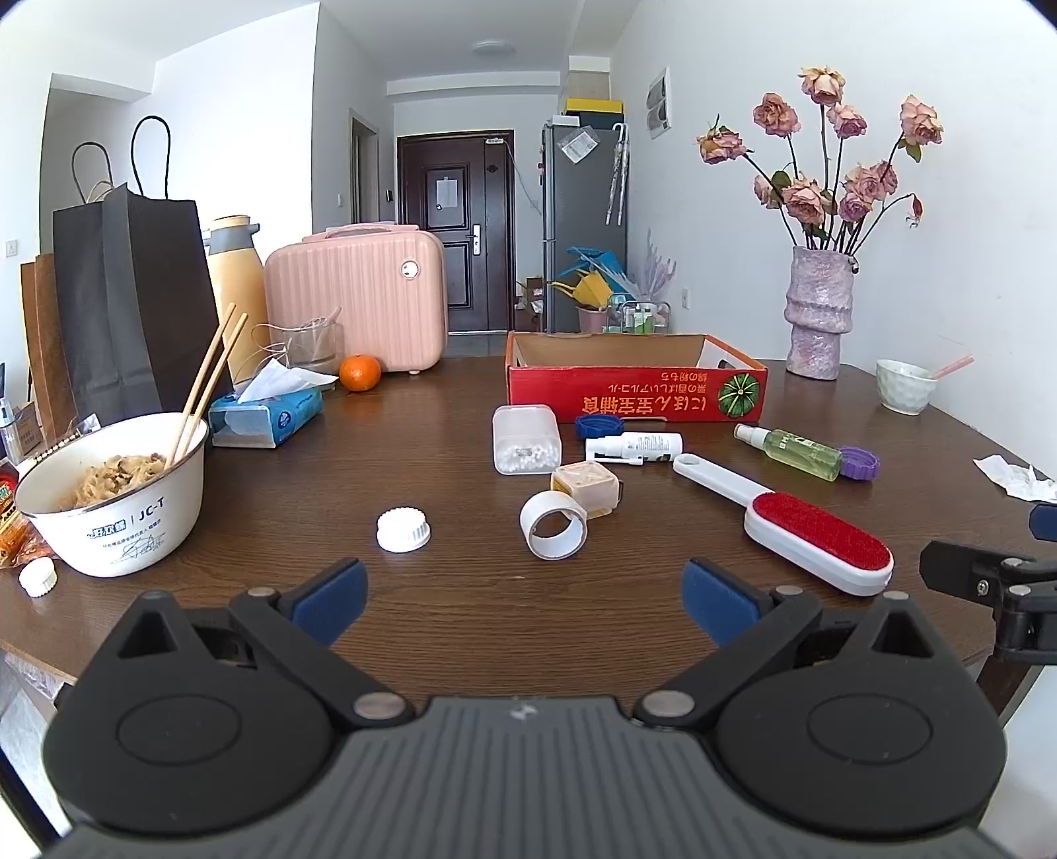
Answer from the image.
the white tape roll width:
4.8 centimeters.
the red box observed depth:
57.3 centimeters.
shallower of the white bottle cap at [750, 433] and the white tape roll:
The white tape roll.
